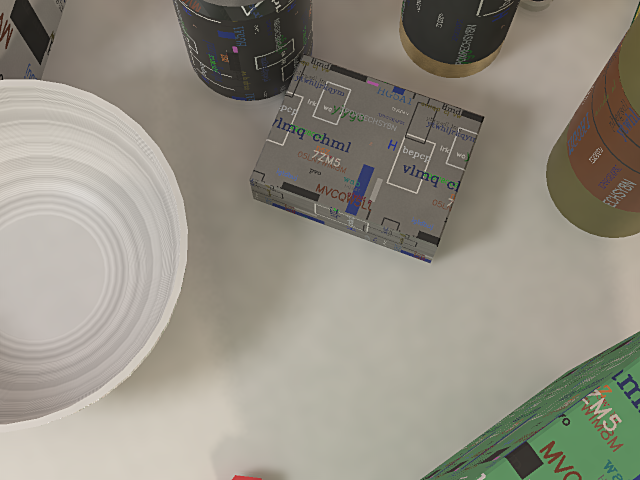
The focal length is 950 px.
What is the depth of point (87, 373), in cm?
41.0
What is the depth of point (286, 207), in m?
0.442
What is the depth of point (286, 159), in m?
0.425
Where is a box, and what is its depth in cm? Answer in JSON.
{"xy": [365, 157], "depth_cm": 42.5}
